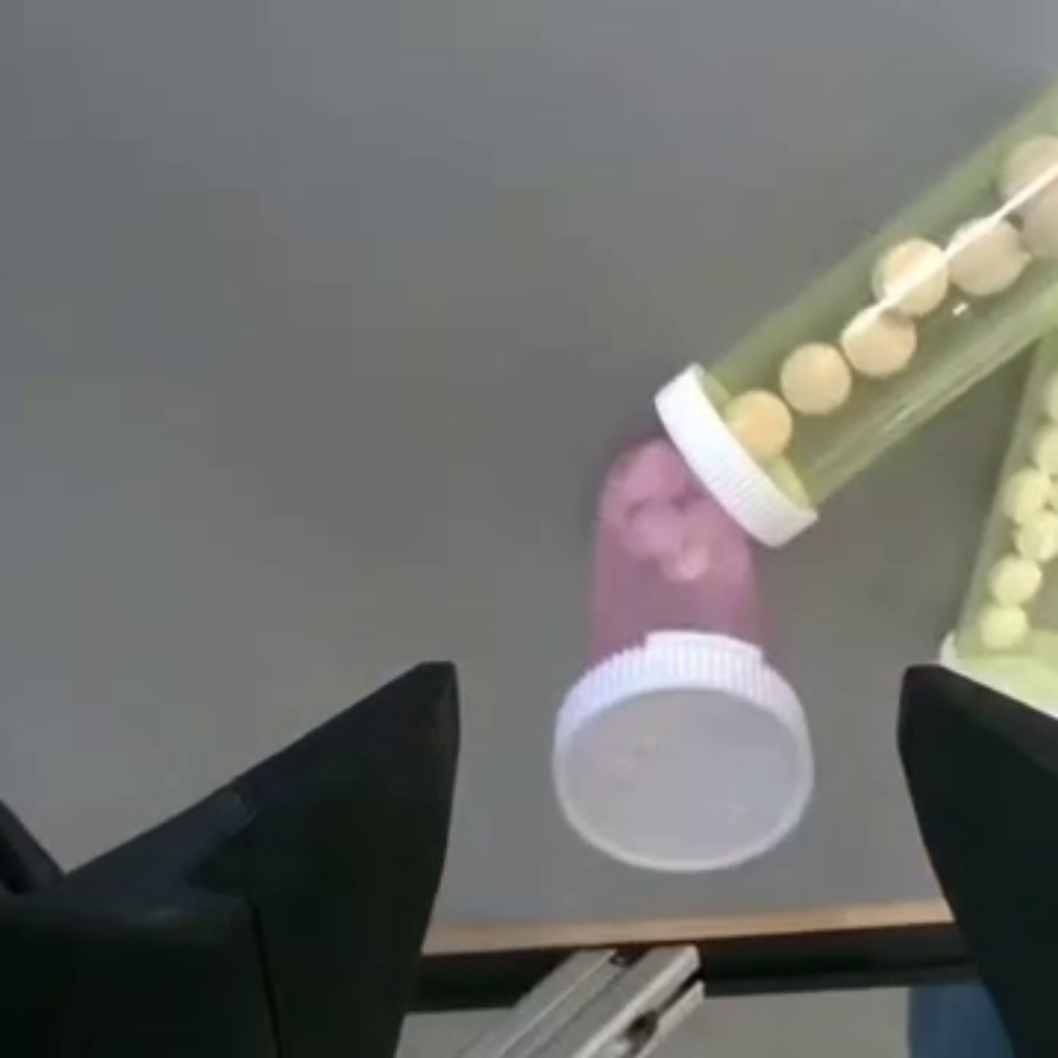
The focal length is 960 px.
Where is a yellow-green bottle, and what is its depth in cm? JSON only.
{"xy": [1053, 207], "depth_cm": 11.5}
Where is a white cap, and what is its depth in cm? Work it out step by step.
Position in the image: (736, 480)
Edge pixels: (667, 386), (790, 537)
Apparent size = √((790 - 667)² + (537 - 386)²) = 195 px
Physical size ≈ 2.5 cm
Distance from the camera = focal length × physical size / apparent size = 960 × 2.5 / 195 = 12.3 cm
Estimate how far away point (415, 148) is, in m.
0.130
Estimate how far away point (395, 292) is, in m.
0.140
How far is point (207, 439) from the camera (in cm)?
15.2
